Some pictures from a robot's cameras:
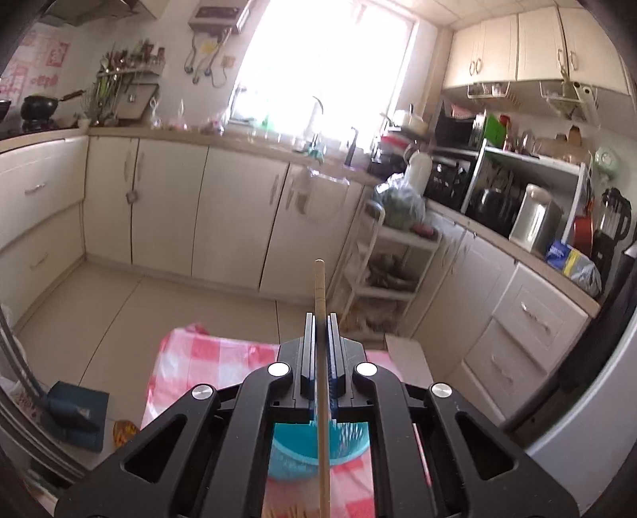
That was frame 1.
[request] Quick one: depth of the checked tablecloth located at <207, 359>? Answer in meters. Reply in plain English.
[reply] Around 0.40 m.
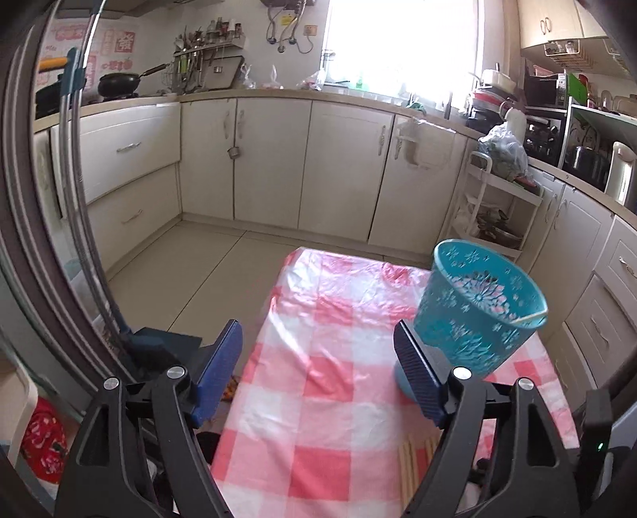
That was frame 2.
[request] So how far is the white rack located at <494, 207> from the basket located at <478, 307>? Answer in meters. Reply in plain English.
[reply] ~1.14 m
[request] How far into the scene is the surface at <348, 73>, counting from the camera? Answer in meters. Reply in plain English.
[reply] Depth: 1.28 m.
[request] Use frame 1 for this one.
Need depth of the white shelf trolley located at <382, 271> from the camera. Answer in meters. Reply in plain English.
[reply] Maybe 1.11 m.
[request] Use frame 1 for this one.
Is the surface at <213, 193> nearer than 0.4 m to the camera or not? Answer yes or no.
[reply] No
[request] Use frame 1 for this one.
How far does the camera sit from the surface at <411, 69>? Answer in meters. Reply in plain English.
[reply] The camera is 1.33 m from the surface at <411, 69>.
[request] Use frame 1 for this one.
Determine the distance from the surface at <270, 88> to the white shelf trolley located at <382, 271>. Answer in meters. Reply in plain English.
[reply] I'd say 1.36 m.
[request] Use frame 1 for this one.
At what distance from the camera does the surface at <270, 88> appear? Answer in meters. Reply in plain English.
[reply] Depth: 1.32 m.
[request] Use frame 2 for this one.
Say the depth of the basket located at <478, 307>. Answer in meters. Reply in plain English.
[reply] That's 0.15 m.
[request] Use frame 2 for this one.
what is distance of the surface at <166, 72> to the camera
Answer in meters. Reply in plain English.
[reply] I'd estimate 1.14 m.
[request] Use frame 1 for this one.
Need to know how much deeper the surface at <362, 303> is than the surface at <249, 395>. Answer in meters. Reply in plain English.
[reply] It's 1.14 m deeper.
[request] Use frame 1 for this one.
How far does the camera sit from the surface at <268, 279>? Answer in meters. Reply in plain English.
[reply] Estimated at 1.26 m.
